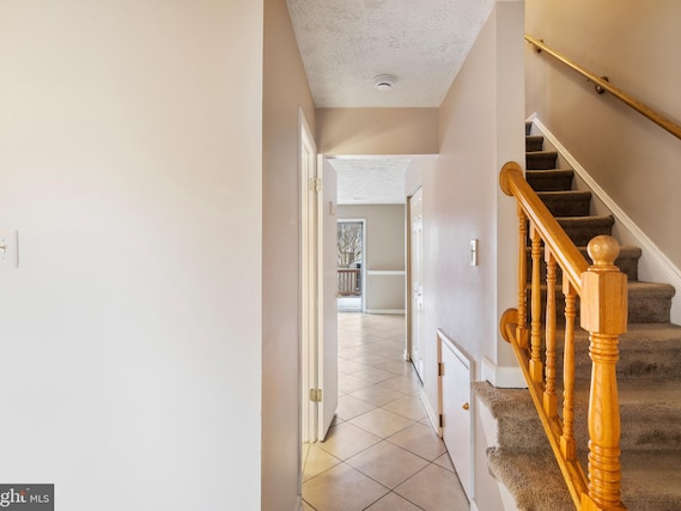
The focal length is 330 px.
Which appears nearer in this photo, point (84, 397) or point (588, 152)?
point (84, 397)

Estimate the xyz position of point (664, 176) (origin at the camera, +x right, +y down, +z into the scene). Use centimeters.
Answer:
(169, -41, 165)

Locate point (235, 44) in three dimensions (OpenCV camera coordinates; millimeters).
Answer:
(-348, -701, 1119)

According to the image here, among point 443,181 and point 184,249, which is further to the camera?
point 443,181

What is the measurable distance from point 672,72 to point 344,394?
327 cm

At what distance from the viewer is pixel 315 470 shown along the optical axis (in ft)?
6.86

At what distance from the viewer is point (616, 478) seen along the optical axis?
2.49ft

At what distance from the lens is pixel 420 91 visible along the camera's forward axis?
2.25 meters

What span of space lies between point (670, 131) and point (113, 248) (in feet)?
7.93

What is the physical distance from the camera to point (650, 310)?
162 centimetres

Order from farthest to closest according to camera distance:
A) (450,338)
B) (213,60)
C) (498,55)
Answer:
1. (450,338)
2. (498,55)
3. (213,60)

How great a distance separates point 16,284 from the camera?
1.18 meters

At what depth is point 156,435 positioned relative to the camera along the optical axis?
113 cm

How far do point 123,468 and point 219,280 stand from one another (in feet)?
2.32

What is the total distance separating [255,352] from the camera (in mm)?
1108

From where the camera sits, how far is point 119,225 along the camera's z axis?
1.15 meters

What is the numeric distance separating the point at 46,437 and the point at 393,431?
210cm

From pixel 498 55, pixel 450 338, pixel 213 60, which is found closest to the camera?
pixel 213 60

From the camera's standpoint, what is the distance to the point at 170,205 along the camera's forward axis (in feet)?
3.72

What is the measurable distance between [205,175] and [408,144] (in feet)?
5.93

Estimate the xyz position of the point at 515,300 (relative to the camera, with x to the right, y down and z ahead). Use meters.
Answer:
(0.75, 0.20, 1.39)

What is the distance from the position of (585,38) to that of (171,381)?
324 centimetres

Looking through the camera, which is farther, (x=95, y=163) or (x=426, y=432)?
(x=426, y=432)
